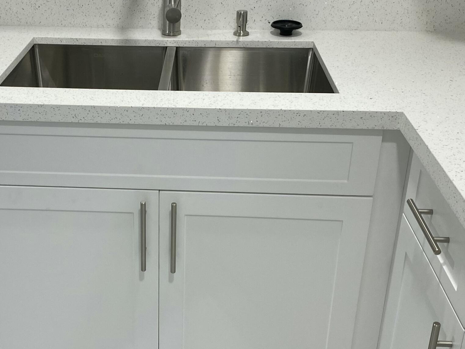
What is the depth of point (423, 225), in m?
1.18
